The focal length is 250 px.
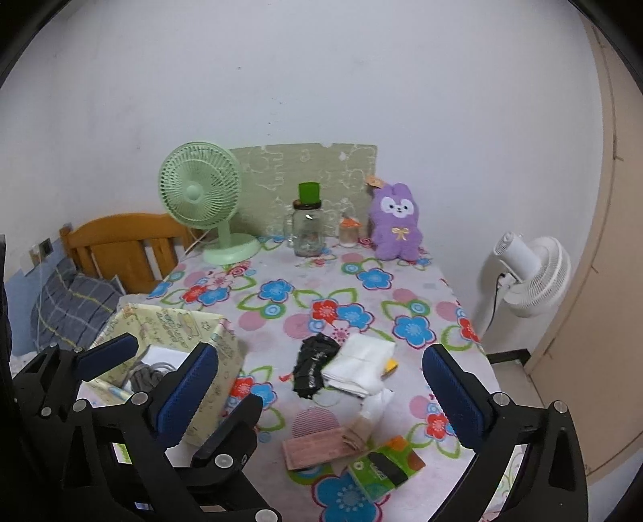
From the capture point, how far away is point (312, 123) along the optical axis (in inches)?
23.15

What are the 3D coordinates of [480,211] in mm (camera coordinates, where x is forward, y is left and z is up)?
(671, -529, 210)

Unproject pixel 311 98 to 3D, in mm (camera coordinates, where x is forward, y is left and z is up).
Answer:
(547, 22, 479)

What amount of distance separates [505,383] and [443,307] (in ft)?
3.50

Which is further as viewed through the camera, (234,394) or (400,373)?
(400,373)

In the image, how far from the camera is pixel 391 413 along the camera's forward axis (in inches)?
10.90

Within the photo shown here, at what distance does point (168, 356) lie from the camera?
0.34 m

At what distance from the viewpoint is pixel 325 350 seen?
0.34 meters

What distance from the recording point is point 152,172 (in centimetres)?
65.6

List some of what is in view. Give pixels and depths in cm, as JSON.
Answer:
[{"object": "folded white cloth", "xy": [362, 361], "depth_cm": 29.3}, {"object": "green tissue pack", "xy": [382, 470], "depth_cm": 19.2}, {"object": "pale yellow fabric box", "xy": [177, 321], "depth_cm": 31.4}, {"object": "pink mask", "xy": [318, 446], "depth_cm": 23.5}, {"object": "purple plush", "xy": [396, 227], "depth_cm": 59.9}, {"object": "white floor fan", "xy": [531, 273], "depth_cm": 55.4}]

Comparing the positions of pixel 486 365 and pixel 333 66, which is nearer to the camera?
pixel 486 365

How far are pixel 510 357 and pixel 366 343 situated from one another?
4.420 feet

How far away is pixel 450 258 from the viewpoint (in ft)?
2.52

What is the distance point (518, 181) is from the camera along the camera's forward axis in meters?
0.59

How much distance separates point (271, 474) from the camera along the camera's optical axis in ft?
0.68

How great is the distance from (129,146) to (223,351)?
848mm

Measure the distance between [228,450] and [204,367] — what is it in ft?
0.12

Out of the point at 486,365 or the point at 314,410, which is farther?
the point at 486,365
